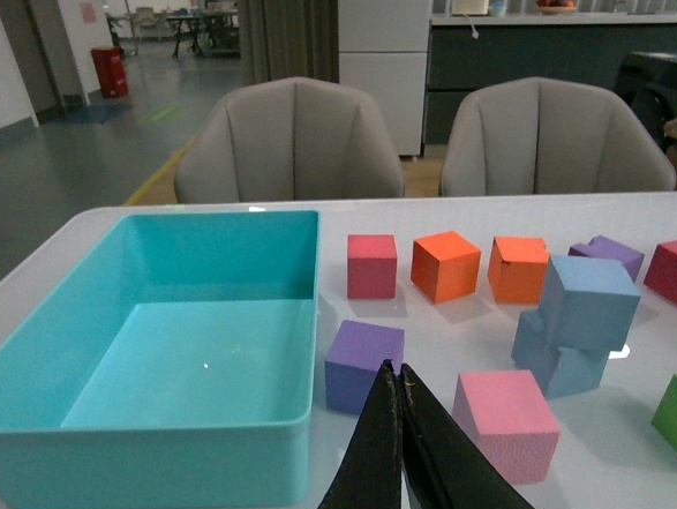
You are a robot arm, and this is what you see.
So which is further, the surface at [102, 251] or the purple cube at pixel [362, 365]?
surface at [102, 251]

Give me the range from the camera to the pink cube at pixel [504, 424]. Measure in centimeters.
32.4

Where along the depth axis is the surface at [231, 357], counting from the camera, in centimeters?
48.1

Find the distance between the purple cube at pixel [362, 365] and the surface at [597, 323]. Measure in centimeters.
19.8

